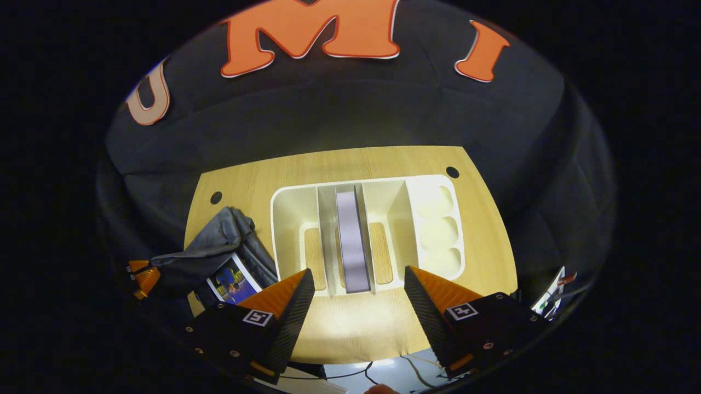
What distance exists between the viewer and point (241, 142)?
457 mm

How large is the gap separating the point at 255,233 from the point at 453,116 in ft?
2.546

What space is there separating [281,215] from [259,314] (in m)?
0.285

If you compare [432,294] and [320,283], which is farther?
[320,283]

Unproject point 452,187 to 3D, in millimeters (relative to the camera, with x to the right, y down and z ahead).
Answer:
(200, -32, 307)

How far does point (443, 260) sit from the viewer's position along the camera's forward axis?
273 millimetres

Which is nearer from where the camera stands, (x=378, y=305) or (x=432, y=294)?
(x=432, y=294)

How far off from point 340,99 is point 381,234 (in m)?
0.417

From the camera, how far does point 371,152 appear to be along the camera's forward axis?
1.963 ft

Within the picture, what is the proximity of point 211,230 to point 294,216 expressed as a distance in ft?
1.061

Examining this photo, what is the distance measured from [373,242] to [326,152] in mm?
389

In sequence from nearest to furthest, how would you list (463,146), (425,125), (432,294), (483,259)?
(432,294)
(483,259)
(425,125)
(463,146)

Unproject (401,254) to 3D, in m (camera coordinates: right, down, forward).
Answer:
(0.117, 0.140, 0.381)

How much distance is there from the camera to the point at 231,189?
0.551m

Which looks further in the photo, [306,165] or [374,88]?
[306,165]

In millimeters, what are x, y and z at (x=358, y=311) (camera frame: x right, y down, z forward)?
(16, 306, 349)

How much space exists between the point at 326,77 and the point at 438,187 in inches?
14.84

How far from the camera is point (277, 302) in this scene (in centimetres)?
8.7

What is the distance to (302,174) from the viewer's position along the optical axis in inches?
22.19

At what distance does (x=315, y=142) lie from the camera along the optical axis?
0.547 meters

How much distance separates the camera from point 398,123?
51.0cm

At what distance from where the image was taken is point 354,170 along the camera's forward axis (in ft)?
1.835

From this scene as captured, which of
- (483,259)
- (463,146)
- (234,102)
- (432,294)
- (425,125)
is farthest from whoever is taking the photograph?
(463,146)
